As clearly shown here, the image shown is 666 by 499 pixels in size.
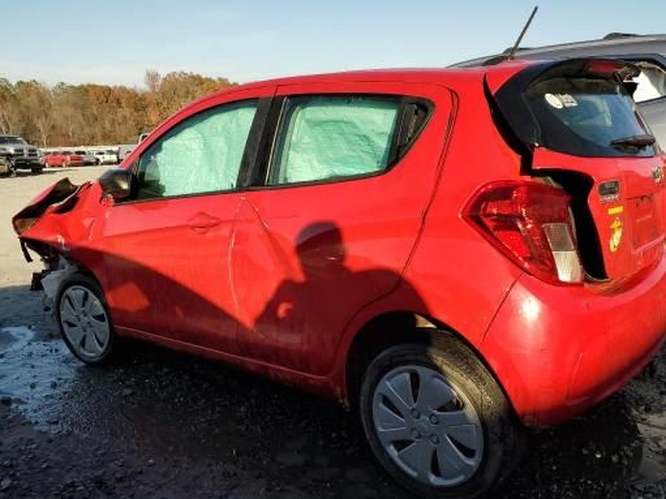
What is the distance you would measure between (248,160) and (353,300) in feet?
3.14

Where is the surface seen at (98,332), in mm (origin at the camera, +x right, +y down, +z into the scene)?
(-1562, 556, 3874)

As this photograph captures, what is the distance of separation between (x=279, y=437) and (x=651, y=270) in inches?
75.2

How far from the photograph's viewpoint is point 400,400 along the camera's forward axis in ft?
7.68

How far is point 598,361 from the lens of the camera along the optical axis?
6.84ft

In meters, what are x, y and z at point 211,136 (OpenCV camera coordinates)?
(-0.66, -0.62, 3.17)

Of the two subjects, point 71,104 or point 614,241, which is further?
point 71,104

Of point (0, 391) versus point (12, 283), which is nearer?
point (0, 391)

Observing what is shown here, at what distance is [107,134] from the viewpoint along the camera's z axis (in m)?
77.9

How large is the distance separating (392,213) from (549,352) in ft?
2.53

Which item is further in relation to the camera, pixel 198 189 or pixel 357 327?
pixel 198 189

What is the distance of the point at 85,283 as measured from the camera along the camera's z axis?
152 inches

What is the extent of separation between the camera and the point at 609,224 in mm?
2185

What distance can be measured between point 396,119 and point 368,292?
0.73 meters

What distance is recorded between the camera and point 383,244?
228cm

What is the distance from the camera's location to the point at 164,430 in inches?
120

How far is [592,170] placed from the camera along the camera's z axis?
2.14 m

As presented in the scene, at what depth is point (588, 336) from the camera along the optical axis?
2.04 meters

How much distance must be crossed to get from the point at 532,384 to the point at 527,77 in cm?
117

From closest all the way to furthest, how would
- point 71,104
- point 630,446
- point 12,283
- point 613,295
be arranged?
point 613,295, point 630,446, point 12,283, point 71,104

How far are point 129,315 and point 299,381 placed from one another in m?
1.40

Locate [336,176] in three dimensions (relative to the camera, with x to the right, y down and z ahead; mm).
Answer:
(18, -317, 2523)

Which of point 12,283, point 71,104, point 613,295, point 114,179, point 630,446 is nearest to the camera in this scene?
point 613,295
